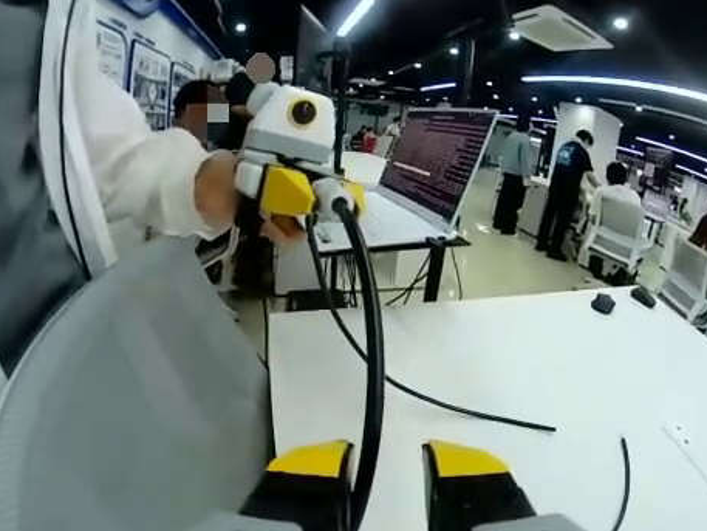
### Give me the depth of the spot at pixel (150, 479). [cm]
~17.1 cm

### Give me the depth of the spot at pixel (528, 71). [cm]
~411.7 cm

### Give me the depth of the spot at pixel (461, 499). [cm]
~6.4 cm

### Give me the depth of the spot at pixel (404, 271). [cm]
~214.0 cm

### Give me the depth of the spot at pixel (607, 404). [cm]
~36.7 cm

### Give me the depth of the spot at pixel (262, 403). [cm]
~38.5 cm

